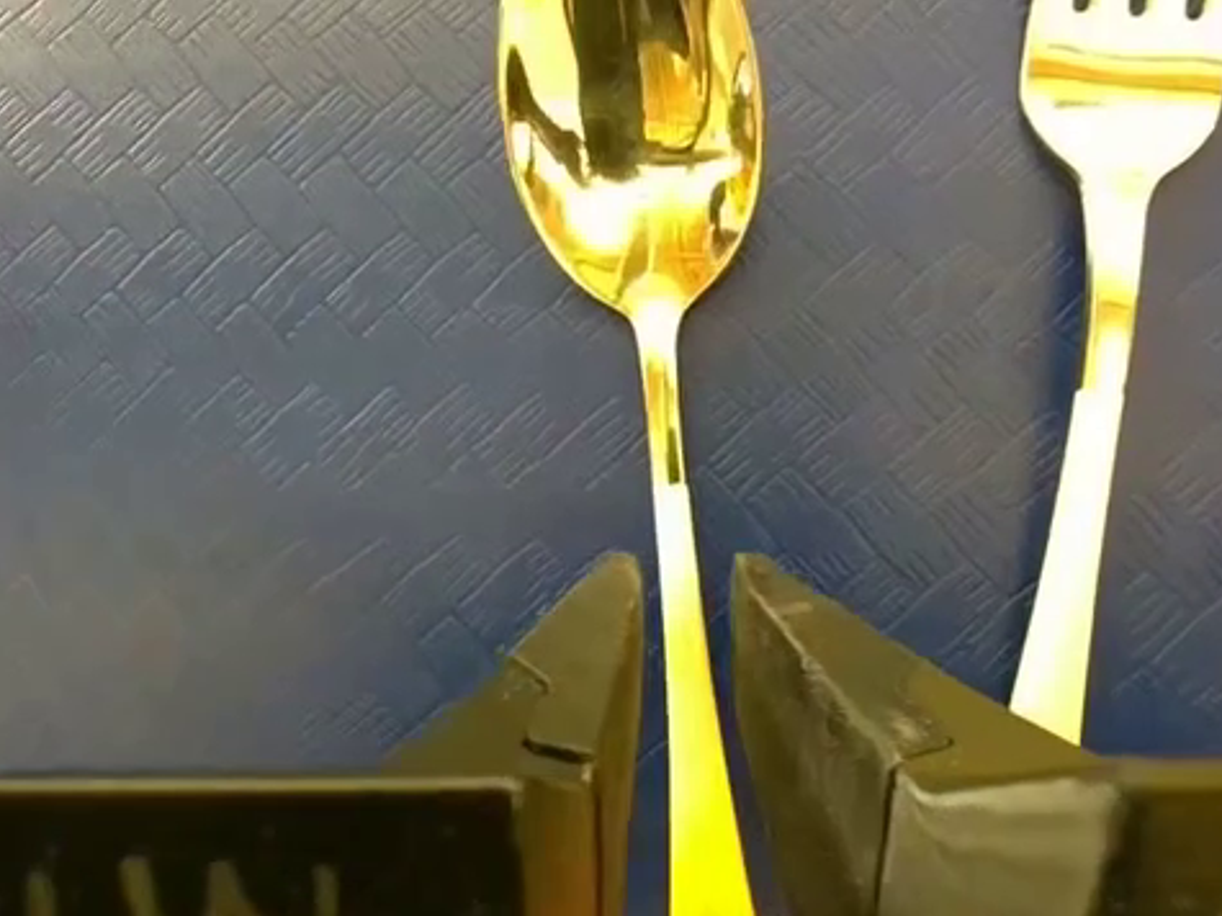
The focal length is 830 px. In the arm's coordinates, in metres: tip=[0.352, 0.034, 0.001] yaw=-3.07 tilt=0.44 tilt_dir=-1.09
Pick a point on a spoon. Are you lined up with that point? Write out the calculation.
Spoon: at (623, 70)
Where the gripper would land: (711, 593)
Gap right in the image ≈ -0.011 m
Gap up in the image ≈ 0.071 m
Image right, in the arm's axes = (cos(yaw), sin(yaw)) = (cos(-3.07), sin(-3.07)) = (-0.997, -0.072)
Image up, in the arm's axes = (-sin(yaw), cos(yaw)) = (0.072, -0.997)
Move = gap right · image right + gap up · image up = -0.011 · (-0.997, -0.072) + 0.071 · (0.072, -0.997) = (0.016, -0.070) m
Target = tip + move = (0.352, 0.034) + (0.016, -0.070) = (0.368, -0.036) m
Distance to move = √(0.016² + (-0.070)²) = 0.072 m
Lined up (within 0.02 m)? 0.072 ≥ 0.02, so no
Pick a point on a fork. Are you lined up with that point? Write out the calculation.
Fork: at (1128, 65)
Where the gripper would land: (711, 593)
Gap right in the image ≈ 0.055 m
Gap up in the image ≈ 0.069 m
Image right, in the arm's axes = (cos(yaw), sin(yaw)) = (cos(-3.07), sin(-3.07)) = (-0.997, -0.072)
Image up, in the arm's axes = (-sin(yaw), cos(yaw)) = (0.072, -0.997)
Move = gap right · image right + gap up · image up = 0.055 · (-0.997, -0.072) + 0.069 · (0.072, -0.997) = (-0.050, -0.073) m
Target = tip + move = (0.352, 0.034) + (-0.050, -0.073) = (0.302, -0.039) m
Distance to move = √((-0.050)² + (-0.073)²) = 0.088 m
Lined up (within 0.02 m)? 0.088 ≥ 0.02, so no
